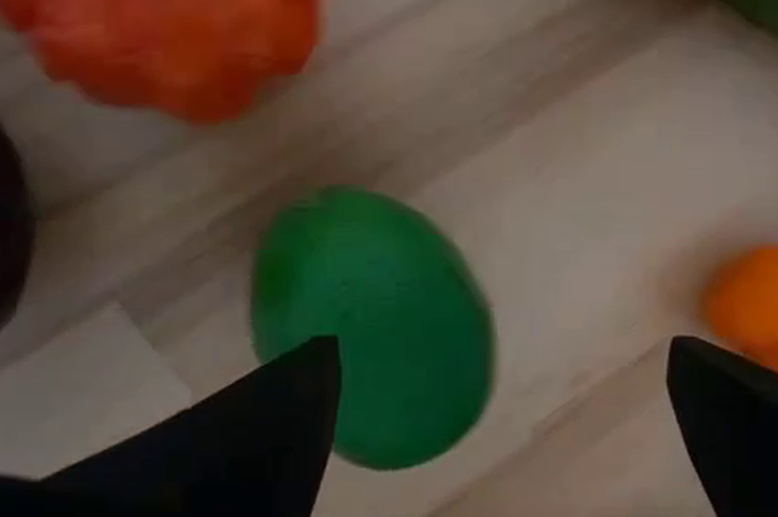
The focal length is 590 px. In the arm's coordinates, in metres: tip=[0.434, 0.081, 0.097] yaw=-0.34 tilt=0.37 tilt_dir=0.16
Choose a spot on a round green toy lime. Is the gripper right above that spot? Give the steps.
Round green toy lime: pixel (363, 281)
Spot straight below the gripper: (437, 304)
Offset right in the picture ≈ -0.019 m
Offset up in the picture ≈ 0.007 m
Picture right, in the arm's axes = (cos(yaw), sin(yaw)) = (cos(-0.34), sin(-0.34)) = (0.943, -0.333)
Picture up, in the arm's axes = (-sin(yaw), cos(yaw)) = (0.333, 0.943)
Move = offset right × picture right + offset up × picture up = -0.019 × (0.943, -0.333) + 0.007 × (0.333, 0.943) = (-0.016, 0.013) m
Target = tip + move = (0.434, 0.081) + (-0.016, 0.013) = (0.418, 0.094) m
Length of the move = √((-0.016)² + 0.013²) = 0.021 m
Lined up (within 0.02 m)? 0.021 ≥ 0.02, so no
